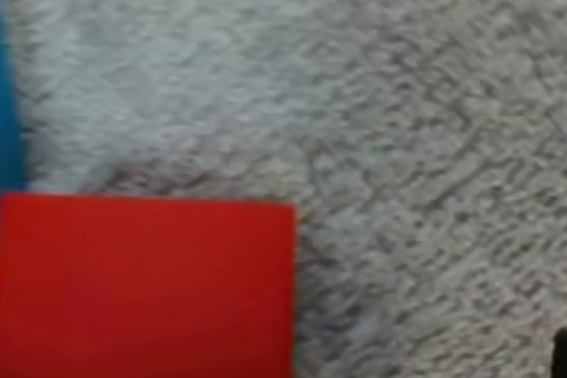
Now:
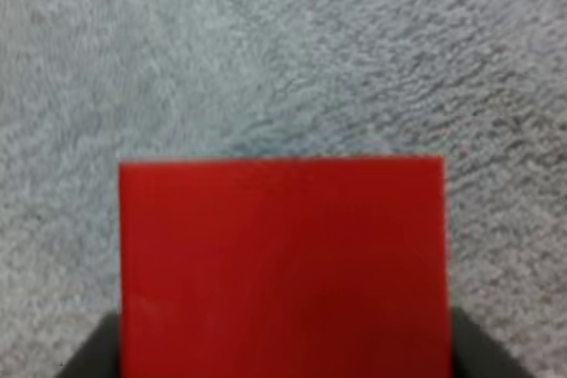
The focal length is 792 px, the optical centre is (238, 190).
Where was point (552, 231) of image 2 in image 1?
out of view
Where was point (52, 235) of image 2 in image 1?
out of view
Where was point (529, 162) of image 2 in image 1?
out of view
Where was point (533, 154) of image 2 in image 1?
out of view
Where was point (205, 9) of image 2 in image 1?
out of view
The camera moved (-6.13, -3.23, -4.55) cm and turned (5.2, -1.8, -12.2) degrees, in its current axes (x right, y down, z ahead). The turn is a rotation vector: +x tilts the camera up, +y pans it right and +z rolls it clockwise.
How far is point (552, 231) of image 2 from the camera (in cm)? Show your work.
Match in image 1: out of view, so can't triangulate
Estimated depth ≈ 18.9 cm
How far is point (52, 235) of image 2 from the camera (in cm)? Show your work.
Match in image 1: out of view, so can't triangulate
Estimated depth ≈ 19.1 cm
